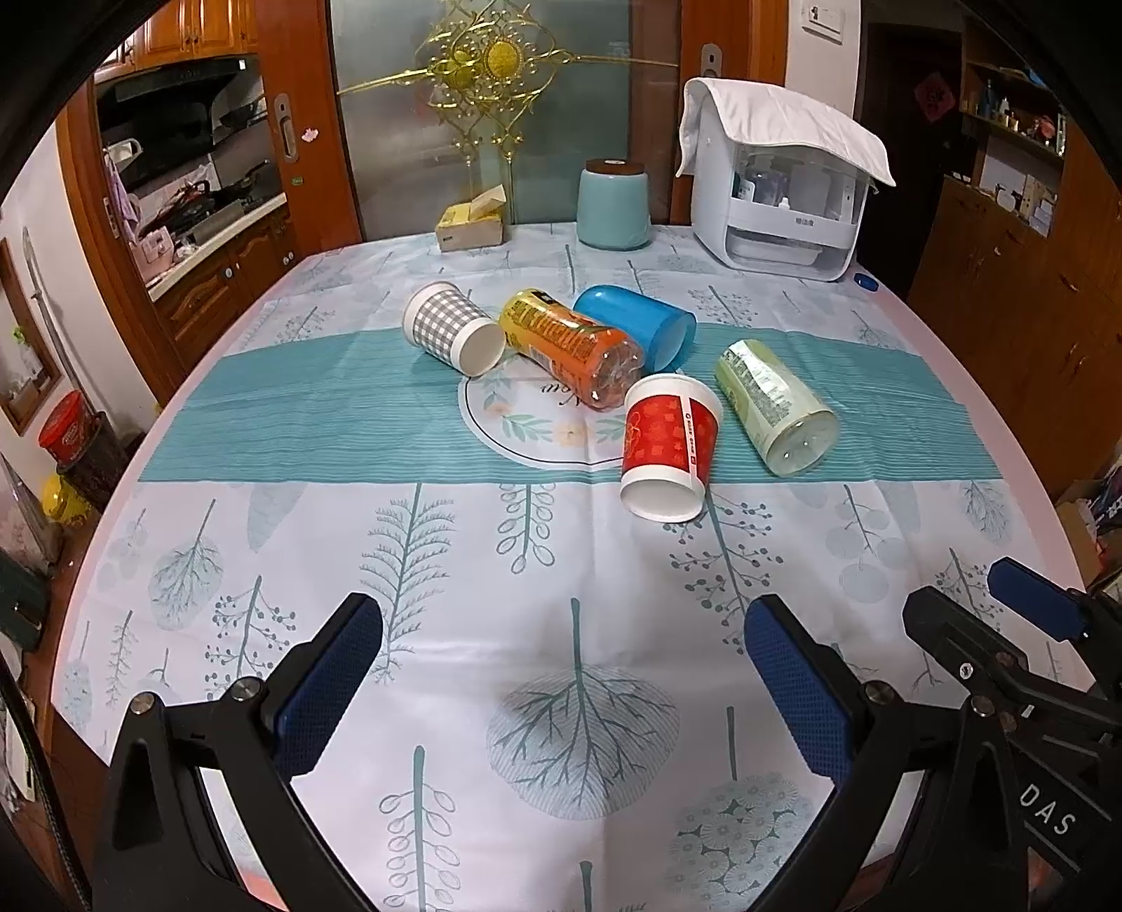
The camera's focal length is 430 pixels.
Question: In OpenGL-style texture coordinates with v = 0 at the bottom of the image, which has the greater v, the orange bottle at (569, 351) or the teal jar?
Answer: the teal jar

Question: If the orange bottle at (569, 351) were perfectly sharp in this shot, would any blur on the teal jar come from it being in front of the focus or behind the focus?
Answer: behind the focus

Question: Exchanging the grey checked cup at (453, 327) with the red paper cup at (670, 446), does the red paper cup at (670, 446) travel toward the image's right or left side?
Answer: left

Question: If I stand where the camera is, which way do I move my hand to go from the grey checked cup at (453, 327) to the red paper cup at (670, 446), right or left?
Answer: right

